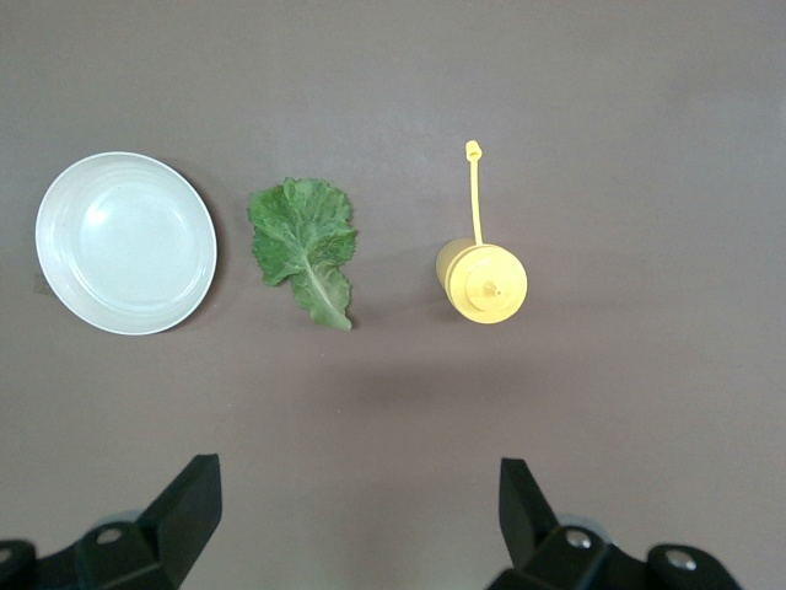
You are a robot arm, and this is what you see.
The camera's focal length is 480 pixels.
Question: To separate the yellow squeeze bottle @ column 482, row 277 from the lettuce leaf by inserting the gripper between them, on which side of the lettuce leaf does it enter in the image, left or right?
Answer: right

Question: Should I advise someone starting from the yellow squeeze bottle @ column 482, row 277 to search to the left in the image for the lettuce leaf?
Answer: yes

